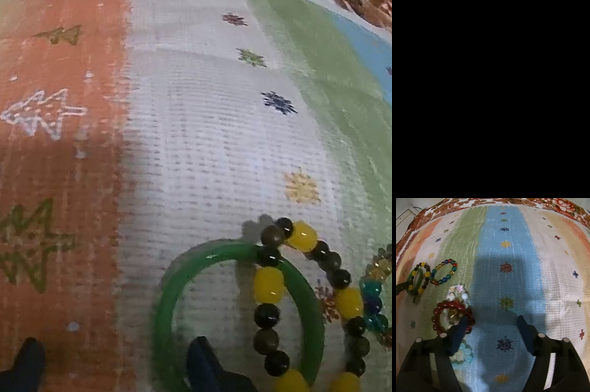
how much farther the surface at (342, 29) is than the striped mat located at (53, 148) (metres):
0.192
dist the surface at (195, 12) to the striped mat located at (53, 148) (metres):
0.185
sensor-to-surface at (10, 203) distance (metres):
0.126
more remote of the surface at (212, 342) and the surface at (195, 12):
surface at (195, 12)
